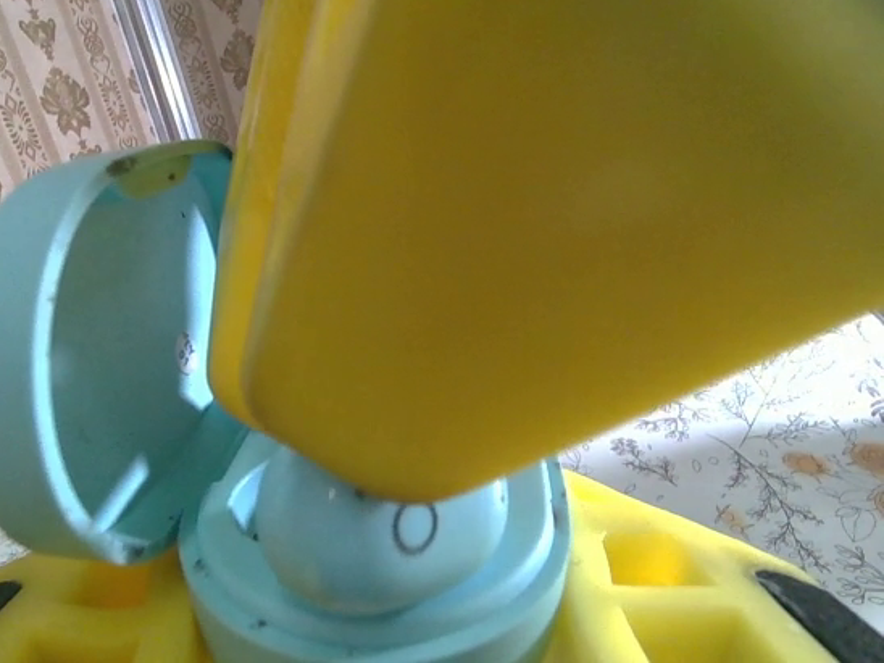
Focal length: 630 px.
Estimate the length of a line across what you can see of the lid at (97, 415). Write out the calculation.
Physical span: about 4.0 cm
Edge pixels: (84, 159), (105, 558)
Span in pixels = sqrt((105 - 84)^2 + (558 - 159)^2) = 400 px
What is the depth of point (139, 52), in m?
0.76
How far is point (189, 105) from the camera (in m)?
0.81
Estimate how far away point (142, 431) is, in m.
0.07
